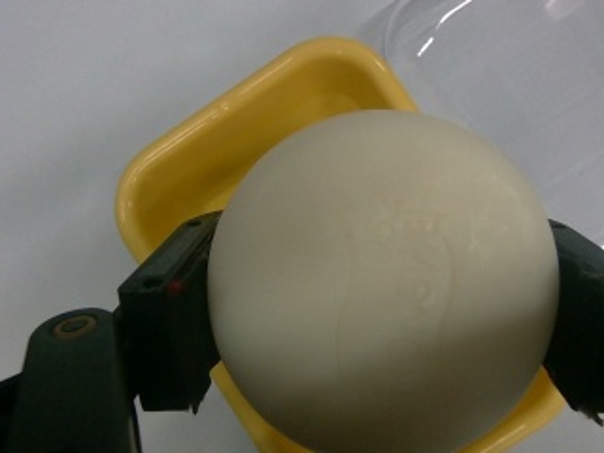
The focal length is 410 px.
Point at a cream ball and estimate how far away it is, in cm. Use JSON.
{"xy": [384, 274], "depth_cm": 7.0}
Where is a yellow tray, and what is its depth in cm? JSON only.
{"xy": [327, 80], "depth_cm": 12.4}
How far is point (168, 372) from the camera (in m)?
0.071
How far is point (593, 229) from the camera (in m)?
0.150
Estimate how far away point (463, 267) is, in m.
0.070
